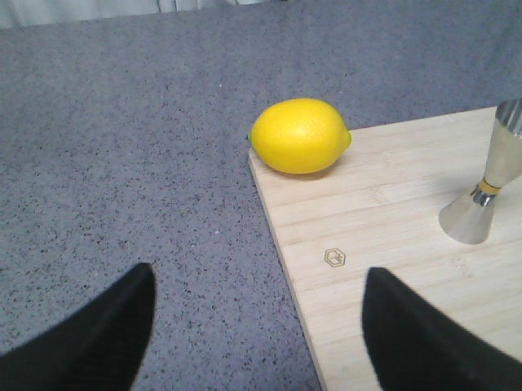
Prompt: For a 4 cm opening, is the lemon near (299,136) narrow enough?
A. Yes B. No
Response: B.

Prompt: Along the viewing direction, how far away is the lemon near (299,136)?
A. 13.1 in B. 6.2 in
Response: A.

